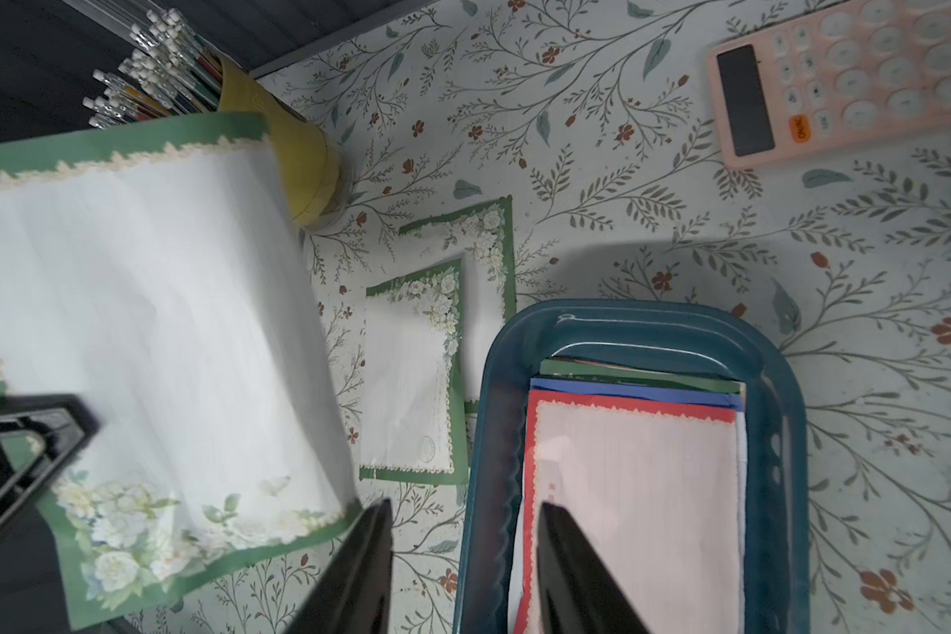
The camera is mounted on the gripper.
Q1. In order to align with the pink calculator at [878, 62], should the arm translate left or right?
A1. right

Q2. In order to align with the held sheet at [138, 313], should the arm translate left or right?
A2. left

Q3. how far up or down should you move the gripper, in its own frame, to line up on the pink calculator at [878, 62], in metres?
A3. up: 0.091m

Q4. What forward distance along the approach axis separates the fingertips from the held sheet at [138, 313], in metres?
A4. 0.064m

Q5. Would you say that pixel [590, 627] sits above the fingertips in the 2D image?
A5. no

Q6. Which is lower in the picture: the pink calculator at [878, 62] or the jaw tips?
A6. the jaw tips

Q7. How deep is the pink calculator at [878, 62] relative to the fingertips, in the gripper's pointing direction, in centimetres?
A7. 21.1cm

